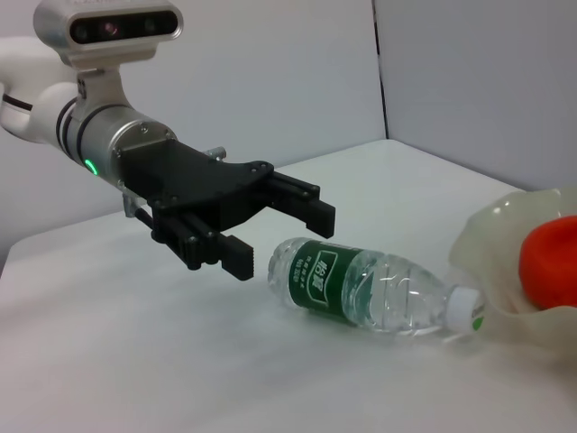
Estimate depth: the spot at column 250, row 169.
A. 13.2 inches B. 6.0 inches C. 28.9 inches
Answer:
A.
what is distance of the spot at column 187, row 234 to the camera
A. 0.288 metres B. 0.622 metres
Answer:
A.
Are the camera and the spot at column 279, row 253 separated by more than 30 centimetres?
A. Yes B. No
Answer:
A.
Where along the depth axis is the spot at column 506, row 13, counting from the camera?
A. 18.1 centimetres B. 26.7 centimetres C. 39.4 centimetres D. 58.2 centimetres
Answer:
D.
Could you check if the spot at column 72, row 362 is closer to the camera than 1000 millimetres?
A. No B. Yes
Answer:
B.
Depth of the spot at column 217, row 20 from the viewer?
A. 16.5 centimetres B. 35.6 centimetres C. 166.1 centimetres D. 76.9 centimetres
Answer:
D.
